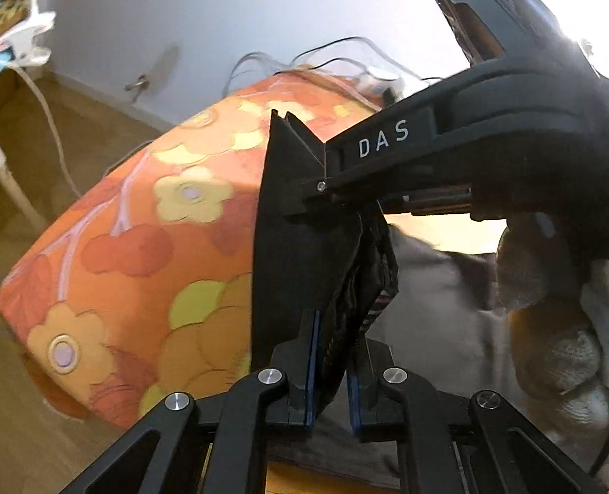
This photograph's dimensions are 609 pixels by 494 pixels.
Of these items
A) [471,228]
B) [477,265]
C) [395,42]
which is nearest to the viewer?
[477,265]

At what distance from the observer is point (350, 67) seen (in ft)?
1.615

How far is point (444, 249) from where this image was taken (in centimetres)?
28.8

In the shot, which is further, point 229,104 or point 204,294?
point 229,104

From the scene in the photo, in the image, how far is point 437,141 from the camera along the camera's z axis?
0.061m

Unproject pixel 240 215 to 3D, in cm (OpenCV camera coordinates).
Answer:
(-5.1, -2.5, 23.6)

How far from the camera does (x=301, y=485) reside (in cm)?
12.4

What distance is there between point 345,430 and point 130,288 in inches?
6.10

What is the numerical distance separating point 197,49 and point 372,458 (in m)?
0.845

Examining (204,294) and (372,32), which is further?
(372,32)

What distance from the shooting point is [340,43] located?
1.699ft

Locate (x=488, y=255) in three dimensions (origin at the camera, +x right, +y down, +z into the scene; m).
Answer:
(0.173, 0.009, 0.249)

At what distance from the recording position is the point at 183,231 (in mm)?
211

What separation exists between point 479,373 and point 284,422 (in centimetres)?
19.9

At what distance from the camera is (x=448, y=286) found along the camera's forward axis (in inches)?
9.51

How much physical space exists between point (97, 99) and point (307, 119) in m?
0.931

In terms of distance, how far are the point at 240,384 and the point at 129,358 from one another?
11.1 cm

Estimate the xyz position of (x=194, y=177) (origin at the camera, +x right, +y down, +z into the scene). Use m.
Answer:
(-0.097, -0.060, 0.249)

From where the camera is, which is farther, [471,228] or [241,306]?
[471,228]

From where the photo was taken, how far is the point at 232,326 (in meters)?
0.178

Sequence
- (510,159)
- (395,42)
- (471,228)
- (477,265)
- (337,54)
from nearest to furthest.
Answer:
(510,159) < (477,265) < (471,228) < (395,42) < (337,54)

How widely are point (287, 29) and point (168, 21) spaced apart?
359mm

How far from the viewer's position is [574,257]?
55 mm
